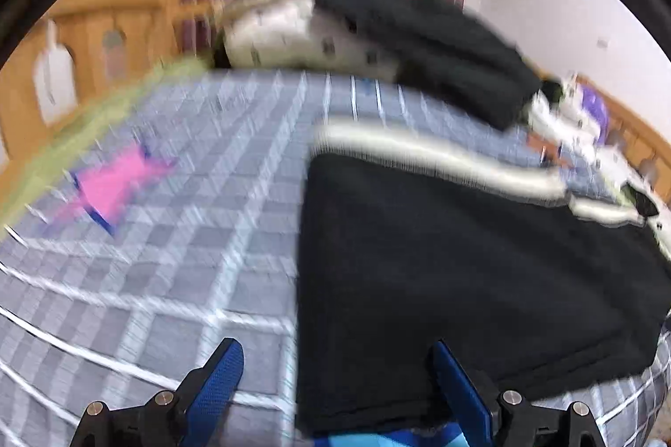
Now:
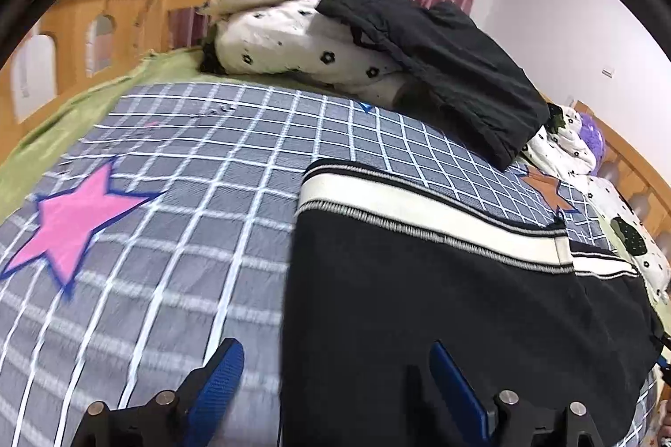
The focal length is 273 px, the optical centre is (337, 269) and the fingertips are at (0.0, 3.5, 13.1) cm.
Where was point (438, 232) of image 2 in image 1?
[432, 169]
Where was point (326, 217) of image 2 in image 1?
[334, 159]
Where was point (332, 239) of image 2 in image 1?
[339, 172]
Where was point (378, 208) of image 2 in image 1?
[376, 151]
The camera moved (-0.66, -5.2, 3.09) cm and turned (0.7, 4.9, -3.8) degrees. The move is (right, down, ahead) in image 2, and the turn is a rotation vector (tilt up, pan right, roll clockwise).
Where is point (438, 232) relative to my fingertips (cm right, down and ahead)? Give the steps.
Same point in image 1: (432, 169)
Lens distortion: too large to triangulate
Depth by eye ≈ 18.9 cm
Right of the camera ≈ 7.4 cm
Down from the camera ≈ -2.7 cm
Offset = (right, down, depth) - fingertips = (7.4, -2.7, 18.9) - (0.0, 3.5, 13.1) = (7.4, -6.2, 5.8) cm
Would closing now pinch that exact spot? no
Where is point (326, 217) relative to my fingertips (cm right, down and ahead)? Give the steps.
Same point in image 1: (334, 159)
Lens distortion: too large to triangulate
Depth by eye ≈ 16.9 cm
Right of the camera = (x - centre x) · depth / focal length = (326 - 337) · 16.9 / 273 = -0.7 cm
Down from the camera = (y - centre y) · depth / focal length = (217 - 269) · 16.9 / 273 = -3.2 cm
Offset = (right, down, depth) - fingertips = (-0.7, -3.2, 16.9) - (0.0, 3.5, 13.1) = (-0.7, -6.7, 3.8) cm
Would closing now pinch that exact spot? no
